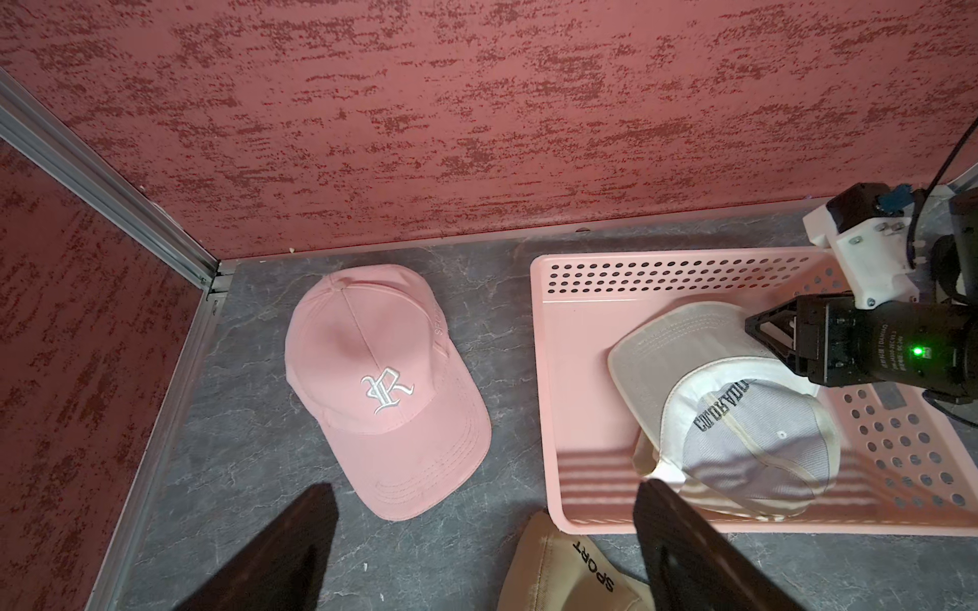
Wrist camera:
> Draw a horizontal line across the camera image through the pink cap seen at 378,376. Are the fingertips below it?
Yes.
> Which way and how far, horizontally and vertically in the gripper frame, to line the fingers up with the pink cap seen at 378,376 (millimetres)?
101 millimetres left, 118 millimetres down.
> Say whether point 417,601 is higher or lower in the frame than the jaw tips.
Lower.
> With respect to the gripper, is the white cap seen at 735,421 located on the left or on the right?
Right.
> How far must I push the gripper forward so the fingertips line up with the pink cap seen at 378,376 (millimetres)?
200 millimetres.
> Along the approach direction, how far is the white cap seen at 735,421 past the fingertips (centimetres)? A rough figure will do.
21 centimetres.
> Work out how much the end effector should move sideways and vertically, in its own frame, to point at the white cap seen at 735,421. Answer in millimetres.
267 millimetres right, 183 millimetres down.
